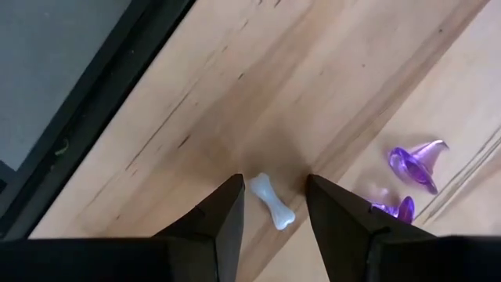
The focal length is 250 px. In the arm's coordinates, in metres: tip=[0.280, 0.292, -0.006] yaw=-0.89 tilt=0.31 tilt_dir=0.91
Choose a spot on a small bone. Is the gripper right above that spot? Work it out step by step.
Small bone: pixel (272, 201)
Spot straight below the gripper: (279, 183)
Error right in the picture: about -0.003 m
Error up in the picture: about -0.008 m
Picture right, in the arm's axes = (cos(yaw), sin(yaw)) = (cos(-0.89), sin(-0.89)) = (0.629, -0.777)
Picture up, in the arm's axes = (-sin(yaw), cos(yaw)) = (0.777, 0.629)
Move = error right * picture right + error up * picture up = -0.003 * (0.629, -0.777) + (-0.008) * (0.777, 0.629) = (-0.008, -0.003) m
Target = tip + move = (0.280, 0.292) + (-0.008, -0.003) = (0.272, 0.289) m
Distance to move = sqrt((-0.008)^2 + (-0.003)^2) = 0.009 m
Lined up (within 0.02 m)? 0.009 < 0.02, so yes
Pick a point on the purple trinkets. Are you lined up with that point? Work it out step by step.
Purple trinkets: pixel (414, 166)
Spot straight below the gripper: (279, 183)
Error right in the picture: about 0.056 m
Error up in the picture: about 0.009 m
Picture right, in the arm's axes = (cos(yaw), sin(yaw)) = (cos(-0.89), sin(-0.89)) = (0.629, -0.777)
Picture up, in the arm's axes = (-sin(yaw), cos(yaw)) = (0.777, 0.629)
Move = error right * picture right + error up * picture up = 0.056 * (0.629, -0.777) + 0.009 * (0.777, 0.629) = (0.042, -0.038) m
Target = tip + move = (0.280, 0.292) + (0.042, -0.038) = (0.322, 0.254) m
Distance to move = sqrt(0.042^2 + (-0.038)^2) = 0.057 m
Lined up (within 0.02 m)? 0.057 >= 0.02, so no
